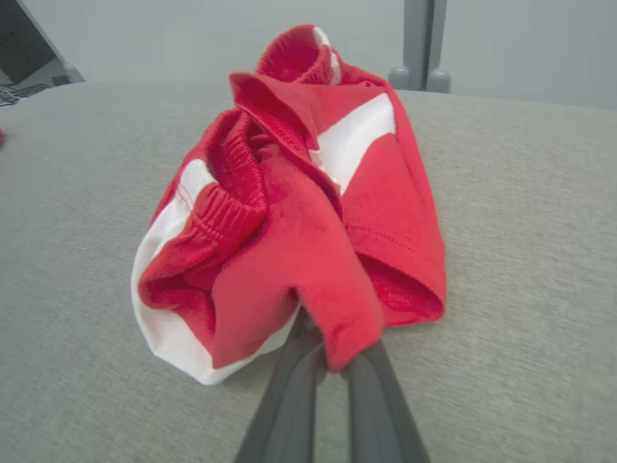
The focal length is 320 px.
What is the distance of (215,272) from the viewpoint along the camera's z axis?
120mm

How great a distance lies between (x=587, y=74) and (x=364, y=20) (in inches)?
13.96

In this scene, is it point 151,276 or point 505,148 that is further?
point 505,148

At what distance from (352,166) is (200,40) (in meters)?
0.71

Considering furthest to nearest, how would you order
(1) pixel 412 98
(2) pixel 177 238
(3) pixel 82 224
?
(1) pixel 412 98 > (3) pixel 82 224 > (2) pixel 177 238

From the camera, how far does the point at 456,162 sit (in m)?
0.22

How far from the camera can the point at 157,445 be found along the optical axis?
0.14 metres

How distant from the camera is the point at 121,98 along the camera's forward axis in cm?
41.0

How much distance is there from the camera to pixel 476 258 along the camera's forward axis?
16.3cm

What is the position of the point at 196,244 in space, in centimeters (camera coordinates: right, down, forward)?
(-3.9, 0.5, 11.4)

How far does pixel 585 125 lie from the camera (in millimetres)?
224

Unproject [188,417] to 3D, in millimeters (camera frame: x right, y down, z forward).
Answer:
(-56, 86, 143)

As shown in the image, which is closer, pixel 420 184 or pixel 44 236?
pixel 420 184

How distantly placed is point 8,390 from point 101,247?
0.10m

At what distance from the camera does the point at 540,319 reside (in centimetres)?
13.7

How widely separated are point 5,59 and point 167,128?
204.3cm

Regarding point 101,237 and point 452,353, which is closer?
point 452,353

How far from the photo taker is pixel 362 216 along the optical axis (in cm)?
14.3

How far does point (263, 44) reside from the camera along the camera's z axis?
0.65 metres

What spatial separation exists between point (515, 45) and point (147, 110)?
1.705 feet

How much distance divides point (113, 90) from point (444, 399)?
507 mm

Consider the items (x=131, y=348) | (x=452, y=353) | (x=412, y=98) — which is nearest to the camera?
(x=452, y=353)

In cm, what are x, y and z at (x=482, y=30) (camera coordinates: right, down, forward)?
(26.4, -30.4, 48.0)
